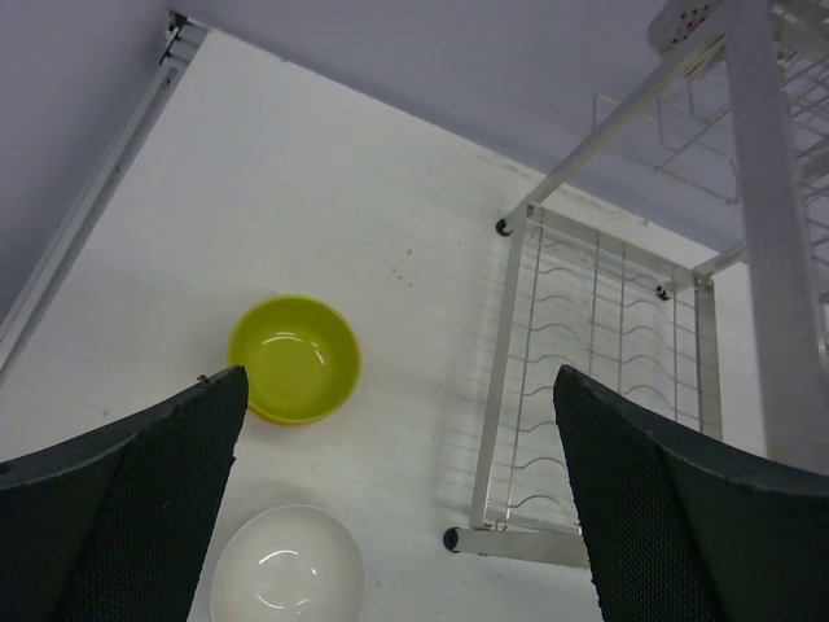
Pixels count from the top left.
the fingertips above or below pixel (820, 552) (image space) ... above
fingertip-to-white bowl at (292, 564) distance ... 36.5 centimetres
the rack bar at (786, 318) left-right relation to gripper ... right
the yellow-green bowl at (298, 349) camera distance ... 47.5 centimetres
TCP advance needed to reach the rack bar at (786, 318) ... 7.6 centimetres
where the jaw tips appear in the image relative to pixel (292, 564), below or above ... above
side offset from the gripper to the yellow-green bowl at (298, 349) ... 10.7 centimetres to the left
